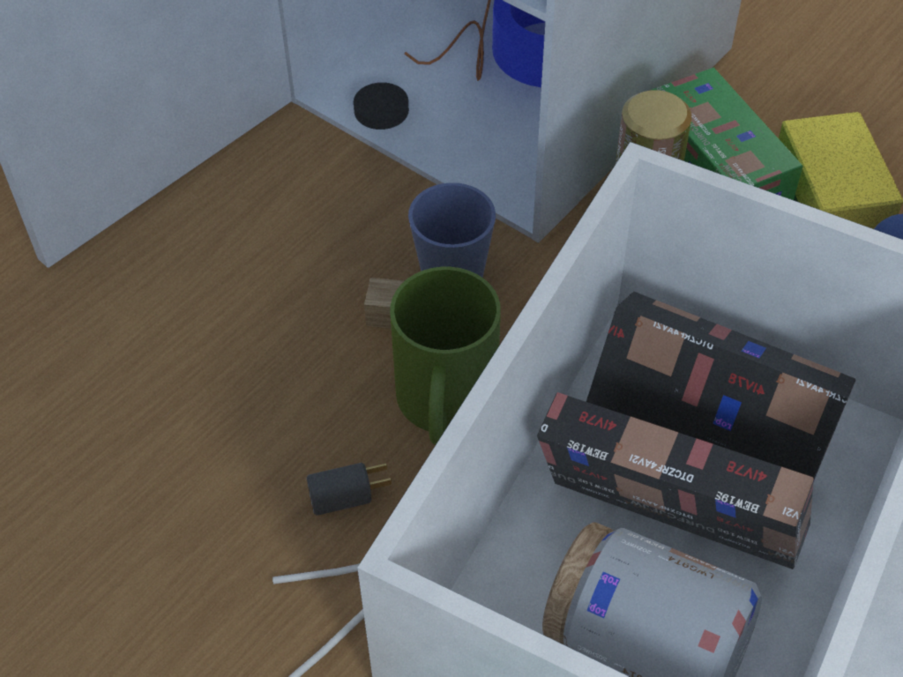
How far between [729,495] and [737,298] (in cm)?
20.1

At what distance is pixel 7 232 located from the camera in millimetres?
1133

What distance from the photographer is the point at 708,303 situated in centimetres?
101.8

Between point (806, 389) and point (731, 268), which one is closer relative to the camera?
point (806, 389)

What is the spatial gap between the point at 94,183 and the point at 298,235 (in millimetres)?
170

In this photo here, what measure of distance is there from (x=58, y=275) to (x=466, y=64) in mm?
419

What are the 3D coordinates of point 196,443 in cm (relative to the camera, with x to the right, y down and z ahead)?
(-19.1, 7.9, 100.4)

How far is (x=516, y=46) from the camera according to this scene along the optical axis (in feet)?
3.941

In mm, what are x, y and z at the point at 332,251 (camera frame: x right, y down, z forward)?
(-100, -72, 1117)

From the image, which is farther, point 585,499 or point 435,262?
point 435,262

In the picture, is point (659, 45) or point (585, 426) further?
point (659, 45)

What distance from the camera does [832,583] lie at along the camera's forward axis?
0.926 m

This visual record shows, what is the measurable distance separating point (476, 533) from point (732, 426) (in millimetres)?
195

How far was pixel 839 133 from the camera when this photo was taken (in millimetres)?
1138

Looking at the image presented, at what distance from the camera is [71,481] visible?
38.76 inches

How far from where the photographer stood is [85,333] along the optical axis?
106.7 centimetres

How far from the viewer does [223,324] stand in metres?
1.071
